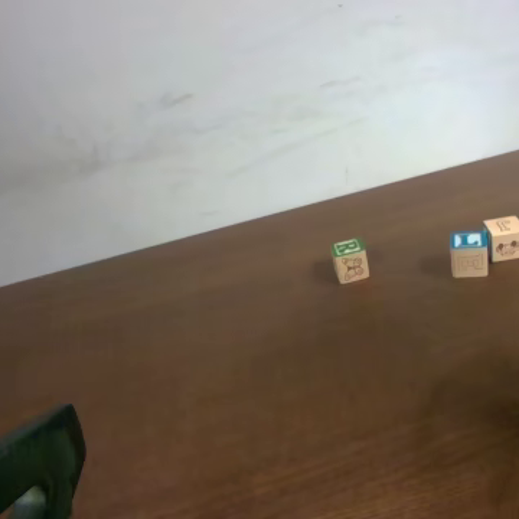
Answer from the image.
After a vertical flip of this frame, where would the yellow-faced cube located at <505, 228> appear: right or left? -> right
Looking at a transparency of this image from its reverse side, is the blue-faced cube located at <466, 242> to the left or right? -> left
